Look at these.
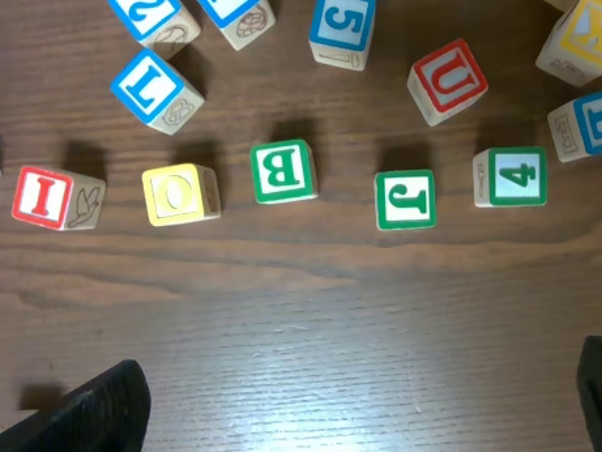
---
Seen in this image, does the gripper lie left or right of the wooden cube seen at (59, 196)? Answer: Right.
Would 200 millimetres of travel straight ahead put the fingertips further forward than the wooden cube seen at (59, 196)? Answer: Yep.
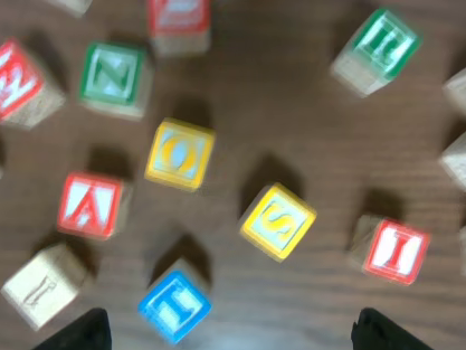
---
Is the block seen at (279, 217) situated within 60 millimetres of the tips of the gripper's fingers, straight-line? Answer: Nope.
